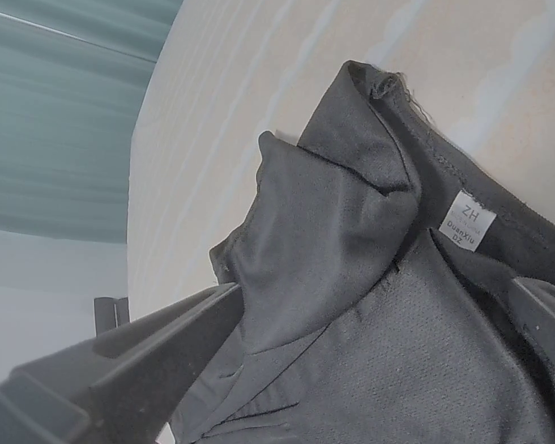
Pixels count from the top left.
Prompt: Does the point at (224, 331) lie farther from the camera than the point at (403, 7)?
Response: No.

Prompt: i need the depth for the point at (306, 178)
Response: 18.4 cm.

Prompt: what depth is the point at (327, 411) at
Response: 16.8 cm.

